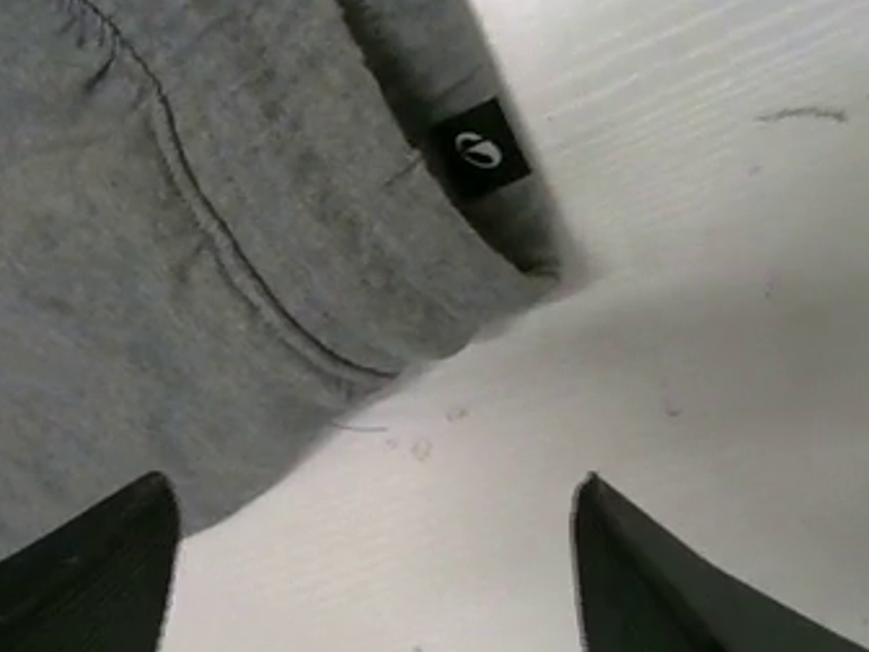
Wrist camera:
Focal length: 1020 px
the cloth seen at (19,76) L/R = Left.
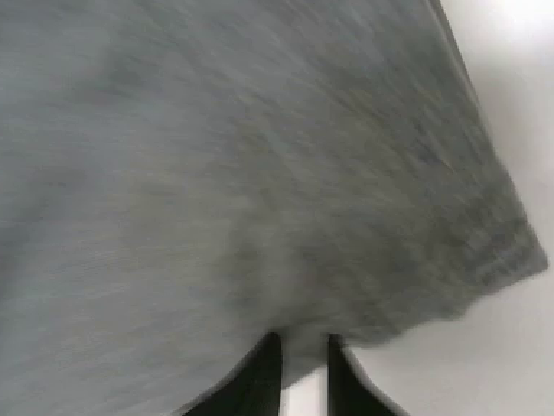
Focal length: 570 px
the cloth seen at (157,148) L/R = Left.
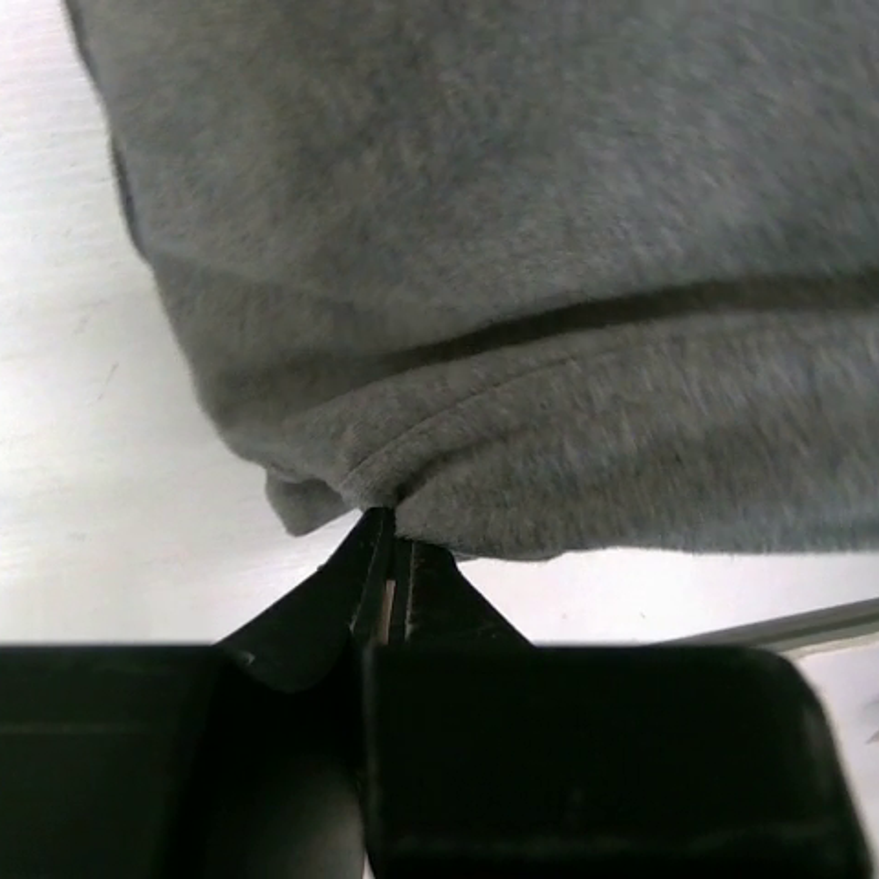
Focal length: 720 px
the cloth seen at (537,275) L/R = Right.
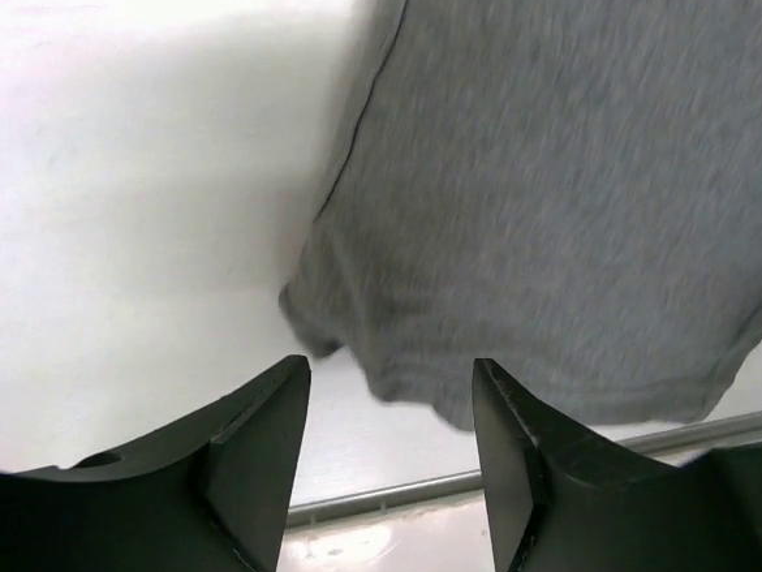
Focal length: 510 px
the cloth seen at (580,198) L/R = Right.
